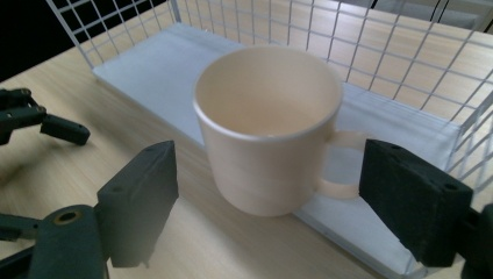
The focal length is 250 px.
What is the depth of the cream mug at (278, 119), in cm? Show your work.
Physical size ≈ 11.1 cm
Endpoints: (258, 46), (302, 204)
Apparent size = √((302 − 258)² + (204 − 46)²) = 164 px
Distance from the camera = focal length × physical size ÷ apparent size = 250 × 11.1 ÷ 164 = 16.9 cm
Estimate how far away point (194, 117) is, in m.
0.256
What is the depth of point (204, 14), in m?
0.438
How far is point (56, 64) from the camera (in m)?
0.376
